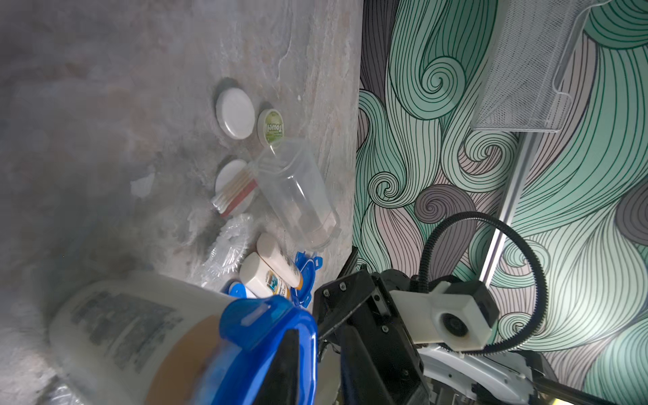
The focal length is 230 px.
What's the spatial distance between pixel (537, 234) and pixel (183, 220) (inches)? Estimated: 32.5 inches.
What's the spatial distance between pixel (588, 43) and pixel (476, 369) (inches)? Estimated: 24.8 inches.
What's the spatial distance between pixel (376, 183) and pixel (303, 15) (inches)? Estimated: 20.0 inches.
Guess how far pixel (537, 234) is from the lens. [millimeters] It's 615 millimeters away.
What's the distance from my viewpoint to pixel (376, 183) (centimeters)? Depth: 74.8 centimeters.
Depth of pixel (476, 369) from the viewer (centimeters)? Somewhere near 33.5 centimeters.
